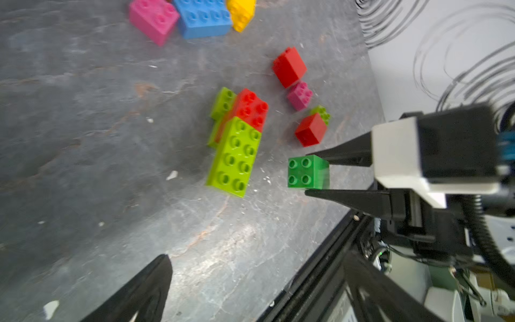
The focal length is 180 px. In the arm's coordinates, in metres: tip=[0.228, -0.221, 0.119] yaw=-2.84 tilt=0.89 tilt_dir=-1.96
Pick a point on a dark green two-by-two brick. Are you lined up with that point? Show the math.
Dark green two-by-two brick: pixel (299, 171)
Spot straight below the gripper: (186, 231)
Error right in the picture ~ 0.091 m
Error up in the picture ~ 0.058 m
Picture right, in the arm's axes = (cos(yaw), sin(yaw)) = (cos(-2.84), sin(-2.84)) = (-0.955, -0.297)
Picture up, in the arm's axes = (-sin(yaw), cos(yaw)) = (0.297, -0.955)
Move = error right * picture right + error up * picture up = 0.091 * (-0.955, -0.297) + 0.058 * (0.297, -0.955) = (-0.070, -0.082) m
Goal = tip + move = (0.228, -0.221) + (-0.070, -0.082) = (0.158, -0.303) m
Distance to move = sqrt((-0.070)**2 + (-0.082)**2) = 0.108 m
Lined up (within 0.02 m)? 0.108 >= 0.02, so no
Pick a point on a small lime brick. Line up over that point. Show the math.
Small lime brick: pixel (322, 113)
Spot straight below the gripper: (186, 231)
Error right in the picture ~ 0.215 m
Error up in the picture ~ 0.167 m
Picture right, in the arm's axes = (cos(yaw), sin(yaw)) = (cos(-2.84), sin(-2.84)) = (-0.955, -0.297)
Picture up, in the arm's axes = (-sin(yaw), cos(yaw)) = (0.297, -0.955)
Move = error right * picture right + error up * picture up = 0.215 * (-0.955, -0.297) + 0.167 * (0.297, -0.955) = (-0.156, -0.223) m
Goal = tip + move = (0.228, -0.221) + (-0.156, -0.223) = (0.072, -0.444) m
Distance to move = sqrt((-0.156)**2 + (-0.223)**2) = 0.272 m
Lined up before the move (within 0.02 m)? 0.272 >= 0.02, so no
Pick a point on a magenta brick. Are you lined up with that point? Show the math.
Magenta brick: pixel (299, 95)
Spot straight below the gripper: (186, 231)
Error right in the picture ~ 0.158 m
Error up in the picture ~ 0.180 m
Picture right, in the arm's axes = (cos(yaw), sin(yaw)) = (cos(-2.84), sin(-2.84)) = (-0.955, -0.297)
Picture up, in the arm's axes = (-sin(yaw), cos(yaw)) = (0.297, -0.955)
Move = error right * picture right + error up * picture up = 0.158 * (-0.955, -0.297) + 0.180 * (0.297, -0.955) = (-0.097, -0.219) m
Goal = tip + move = (0.228, -0.221) + (-0.097, -0.219) = (0.131, -0.440) m
Distance to move = sqrt((-0.097)**2 + (-0.219)**2) = 0.240 m
Lined up (within 0.02 m)? 0.240 >= 0.02, so no
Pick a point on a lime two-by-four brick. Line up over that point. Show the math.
Lime two-by-four brick: pixel (235, 156)
Spot straight below the gripper: (186, 231)
Error right in the picture ~ 0.020 m
Error up in the picture ~ 0.066 m
Picture right, in the arm's axes = (cos(yaw), sin(yaw)) = (cos(-2.84), sin(-2.84)) = (-0.955, -0.297)
Picture up, in the arm's axes = (-sin(yaw), cos(yaw)) = (0.297, -0.955)
Move = error right * picture right + error up * picture up = 0.020 * (-0.955, -0.297) + 0.066 * (0.297, -0.955) = (0.001, -0.069) m
Goal = tip + move = (0.228, -0.221) + (0.001, -0.069) = (0.229, -0.290) m
Distance to move = sqrt(0.001**2 + (-0.069)**2) = 0.069 m
Lined up before the move (within 0.02 m)? 0.069 >= 0.02, so no
